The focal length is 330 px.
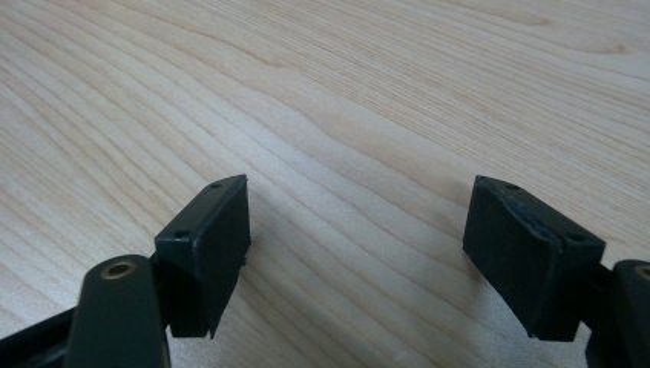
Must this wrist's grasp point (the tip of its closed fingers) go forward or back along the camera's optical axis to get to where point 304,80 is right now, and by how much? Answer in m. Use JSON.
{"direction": "forward", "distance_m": 0.027}

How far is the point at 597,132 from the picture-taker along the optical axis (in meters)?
0.12

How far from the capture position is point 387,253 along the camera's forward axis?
0.339ft

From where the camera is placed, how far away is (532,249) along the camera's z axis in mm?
65

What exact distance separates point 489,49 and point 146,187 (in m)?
0.15

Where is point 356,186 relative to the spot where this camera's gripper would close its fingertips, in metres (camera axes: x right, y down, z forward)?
(0.002, -0.006, 0.002)

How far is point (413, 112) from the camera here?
5.13 inches

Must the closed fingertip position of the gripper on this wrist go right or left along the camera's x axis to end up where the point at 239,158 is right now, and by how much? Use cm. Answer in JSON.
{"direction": "left", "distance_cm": 3.9}

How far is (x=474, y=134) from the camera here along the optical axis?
125 mm

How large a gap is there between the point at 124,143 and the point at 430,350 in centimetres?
12.5

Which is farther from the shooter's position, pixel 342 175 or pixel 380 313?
pixel 342 175

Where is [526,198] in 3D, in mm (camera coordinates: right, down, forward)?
(46, 3, 75)

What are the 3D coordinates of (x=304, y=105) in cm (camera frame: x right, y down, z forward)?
(-0.8, -3.1, 13.3)

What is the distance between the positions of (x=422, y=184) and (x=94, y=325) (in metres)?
0.10

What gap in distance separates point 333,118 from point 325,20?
0.197 ft

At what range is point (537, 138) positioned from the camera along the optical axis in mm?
124

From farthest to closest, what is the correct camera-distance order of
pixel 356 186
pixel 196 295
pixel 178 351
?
pixel 356 186
pixel 178 351
pixel 196 295

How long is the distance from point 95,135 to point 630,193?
0.634 feet

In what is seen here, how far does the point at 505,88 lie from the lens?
136 mm

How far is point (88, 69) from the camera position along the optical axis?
0.14m

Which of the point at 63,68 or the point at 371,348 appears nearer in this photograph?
the point at 371,348

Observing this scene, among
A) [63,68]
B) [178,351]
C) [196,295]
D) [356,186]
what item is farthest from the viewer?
[63,68]

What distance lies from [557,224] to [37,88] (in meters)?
0.19

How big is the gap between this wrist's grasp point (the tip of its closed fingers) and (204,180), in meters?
0.05

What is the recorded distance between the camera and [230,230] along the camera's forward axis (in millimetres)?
80

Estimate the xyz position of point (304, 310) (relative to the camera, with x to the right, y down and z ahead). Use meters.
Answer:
(-0.006, 0.037, 0.096)

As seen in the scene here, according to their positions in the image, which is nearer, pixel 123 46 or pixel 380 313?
pixel 380 313
